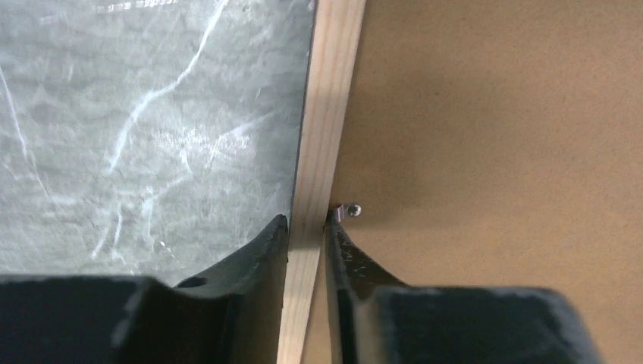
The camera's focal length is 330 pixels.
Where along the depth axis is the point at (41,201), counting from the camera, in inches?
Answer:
6.0 inches
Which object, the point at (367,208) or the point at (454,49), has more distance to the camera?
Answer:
the point at (367,208)
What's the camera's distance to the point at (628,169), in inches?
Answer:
6.0 inches
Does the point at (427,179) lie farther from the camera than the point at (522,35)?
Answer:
yes
